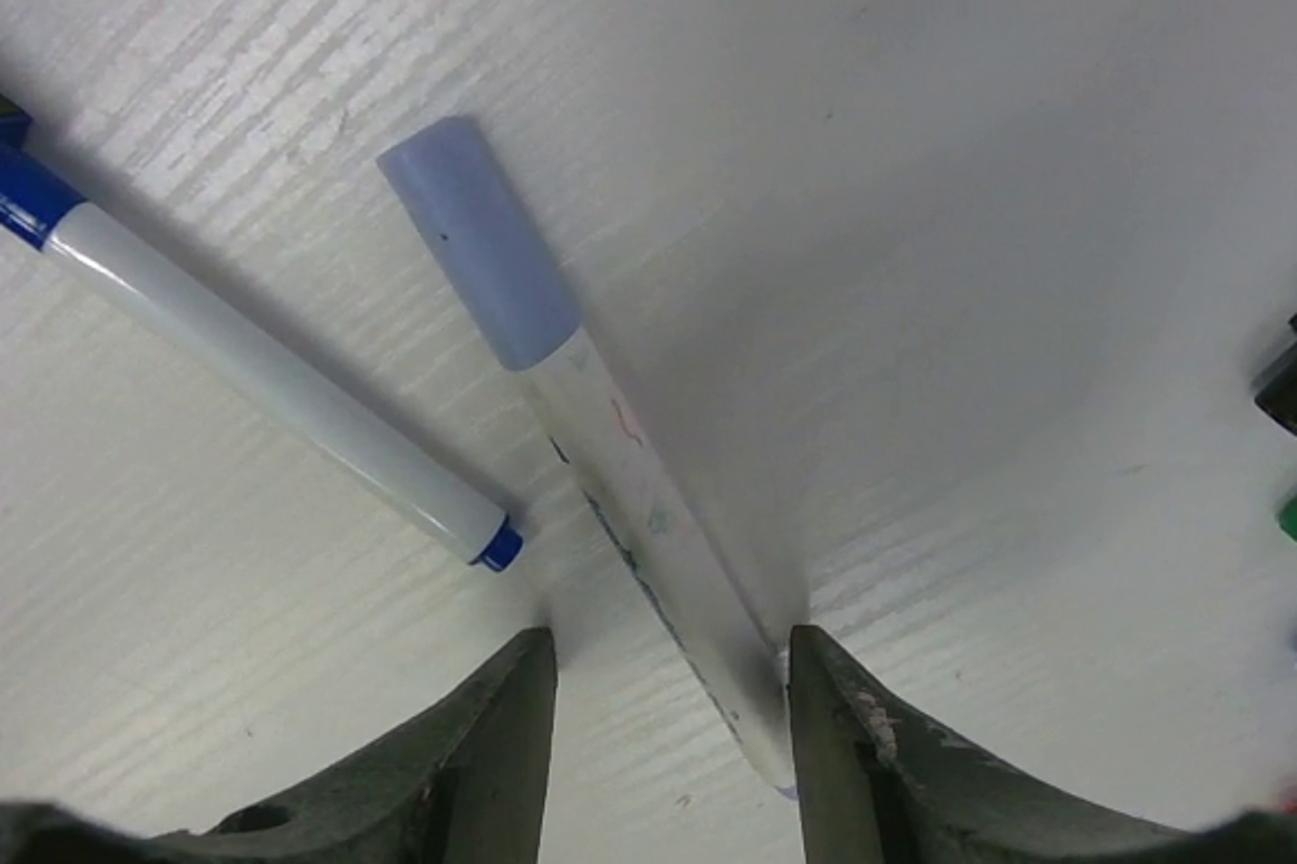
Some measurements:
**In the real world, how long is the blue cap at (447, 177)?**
0.03 meters

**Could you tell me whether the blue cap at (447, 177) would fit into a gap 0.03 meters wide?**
yes

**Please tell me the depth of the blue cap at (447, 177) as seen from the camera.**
0.11 meters

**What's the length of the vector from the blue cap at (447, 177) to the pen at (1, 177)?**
0.05 meters

